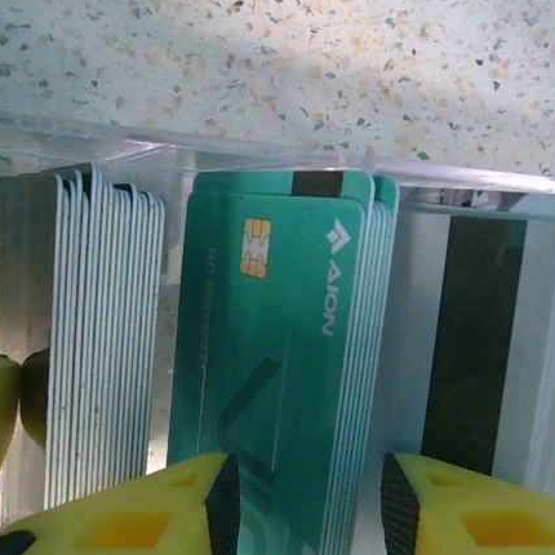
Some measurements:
1. Is the teal cards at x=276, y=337 less than 1.8 inches from where the fingers end? (Y/N)
Y
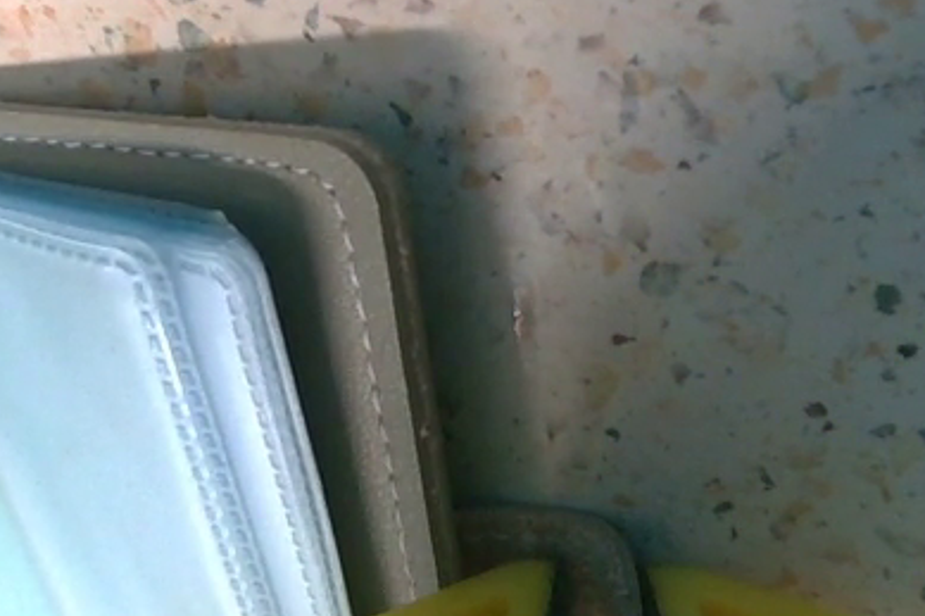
2. Is the pale-blue pocket at x=93, y=469 less than 1.3 inches from where the fingers end? (Y/N)
N
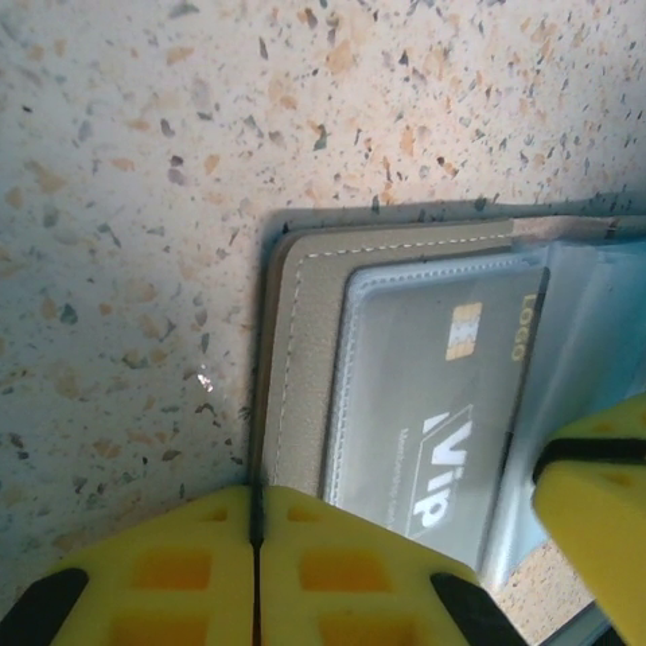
3. Is the grey credit card less than 1 inch from where the fingers end? (Y/N)
N
